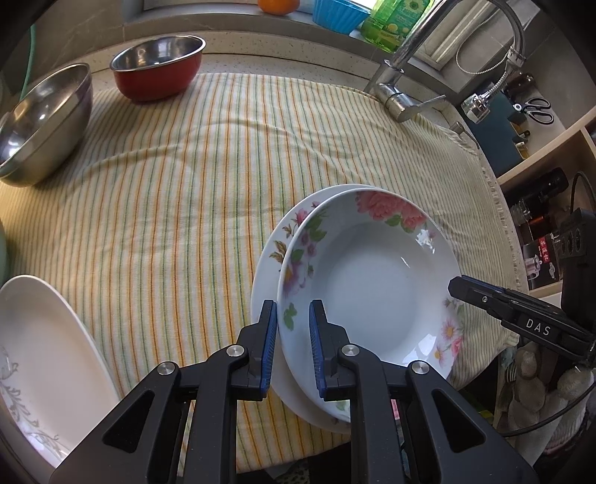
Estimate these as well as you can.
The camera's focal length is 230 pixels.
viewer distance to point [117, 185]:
14.6 cm
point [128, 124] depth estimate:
16.3 cm
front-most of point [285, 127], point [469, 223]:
Point [285, 127]
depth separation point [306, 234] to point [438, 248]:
3.8 cm
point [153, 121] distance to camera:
17.3 cm
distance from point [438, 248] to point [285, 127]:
18.9 cm
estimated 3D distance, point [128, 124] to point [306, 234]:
21.4 cm
